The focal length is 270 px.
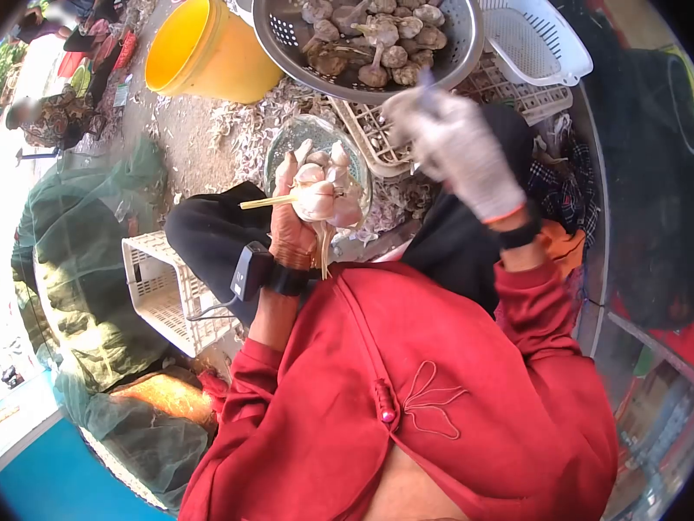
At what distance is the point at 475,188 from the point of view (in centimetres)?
20.4

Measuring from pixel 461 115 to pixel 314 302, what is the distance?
0.896 ft

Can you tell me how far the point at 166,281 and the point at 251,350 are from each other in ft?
3.917

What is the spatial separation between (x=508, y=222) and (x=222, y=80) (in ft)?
2.673

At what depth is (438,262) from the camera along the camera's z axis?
36.4cm

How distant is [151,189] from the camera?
3.706ft

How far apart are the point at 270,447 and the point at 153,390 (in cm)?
142.3

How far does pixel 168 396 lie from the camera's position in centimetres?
108.6

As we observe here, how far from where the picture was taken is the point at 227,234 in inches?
16.37

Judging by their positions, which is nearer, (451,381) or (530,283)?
(451,381)

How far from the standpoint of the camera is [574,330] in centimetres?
64.5

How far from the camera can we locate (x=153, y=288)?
3.515ft

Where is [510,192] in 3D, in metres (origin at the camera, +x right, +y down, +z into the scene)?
(0.141, -0.059, 0.194)

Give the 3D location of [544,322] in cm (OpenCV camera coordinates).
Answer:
(22.7, 7.0, 23.8)

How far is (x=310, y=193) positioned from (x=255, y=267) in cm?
10.3

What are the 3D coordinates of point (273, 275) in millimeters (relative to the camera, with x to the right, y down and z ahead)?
(-89, 18, 317)

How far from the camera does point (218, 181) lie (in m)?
0.941

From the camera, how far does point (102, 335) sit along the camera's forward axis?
0.869 meters

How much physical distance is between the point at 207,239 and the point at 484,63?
2.123 ft
